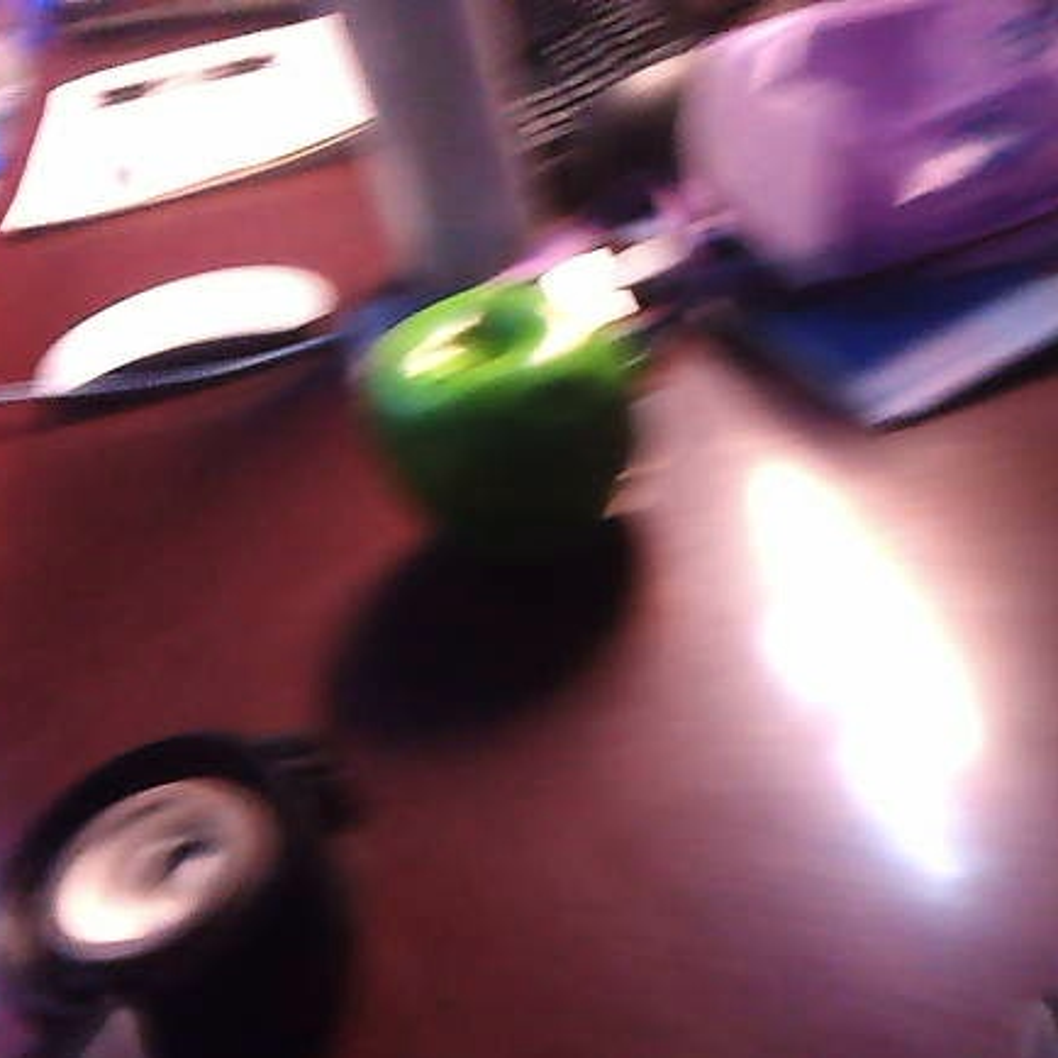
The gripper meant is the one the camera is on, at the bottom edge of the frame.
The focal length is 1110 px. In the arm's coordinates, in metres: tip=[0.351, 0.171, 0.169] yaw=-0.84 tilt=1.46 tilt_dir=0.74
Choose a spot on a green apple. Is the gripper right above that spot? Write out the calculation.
Green apple: at (500, 420)
Going straight down, the gripper lands: below the image
Error right in the image ≈ -0.048 m
Error up in the image ≈ 0.199 m
Image right, in the arm's axes = (cos(yaw), sin(yaw)) = (cos(-0.84), sin(-0.84)) = (0.667, -0.745)
Image up, in the arm's axes = (-sin(yaw), cos(yaw)) = (0.745, 0.667)
Move = error right · image right + error up · image up = -0.048 · (0.667, -0.745) + 0.199 · (0.745, 0.667) = (0.116, 0.168) m
New position = tip + move = (0.351, 0.171) + (0.116, 0.168) = (0.467, 0.339) m
Length of the move = √(0.116² + 0.168²) = 0.204 m
Lined up (within 0.02 m)? 0.204 ≥ 0.02, so no
